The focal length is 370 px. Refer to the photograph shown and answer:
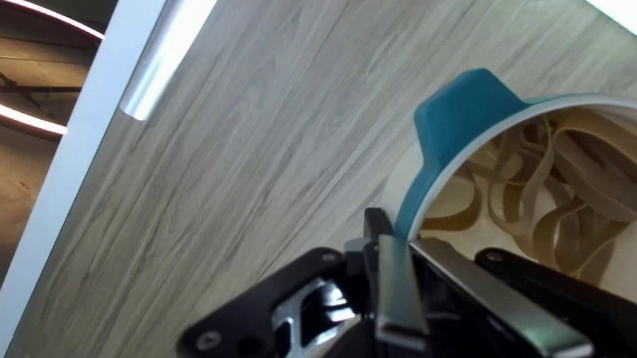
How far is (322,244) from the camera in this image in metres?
0.790

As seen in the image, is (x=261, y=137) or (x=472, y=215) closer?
(x=472, y=215)

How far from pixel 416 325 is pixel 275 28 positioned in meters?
0.721

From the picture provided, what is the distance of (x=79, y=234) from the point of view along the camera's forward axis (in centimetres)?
96.3

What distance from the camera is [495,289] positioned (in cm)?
9.5

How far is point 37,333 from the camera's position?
110.3cm

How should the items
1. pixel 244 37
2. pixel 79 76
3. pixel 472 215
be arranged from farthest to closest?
pixel 79 76
pixel 244 37
pixel 472 215

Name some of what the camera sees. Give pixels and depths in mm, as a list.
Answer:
- white pot (563, 184): 155 mm

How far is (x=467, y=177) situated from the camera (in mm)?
163

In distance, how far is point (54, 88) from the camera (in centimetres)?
359.6

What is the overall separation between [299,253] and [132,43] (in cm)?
58.7

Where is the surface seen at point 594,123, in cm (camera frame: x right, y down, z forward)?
(10.3, -2.2, 13.7)

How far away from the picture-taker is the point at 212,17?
0.739m

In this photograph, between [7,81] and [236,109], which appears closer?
[236,109]

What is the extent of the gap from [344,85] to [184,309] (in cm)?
68.5

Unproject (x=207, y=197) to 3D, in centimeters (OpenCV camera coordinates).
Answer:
(-25.7, 3.8, 83.4)

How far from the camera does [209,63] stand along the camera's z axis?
0.760 m

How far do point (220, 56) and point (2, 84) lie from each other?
12.001 feet
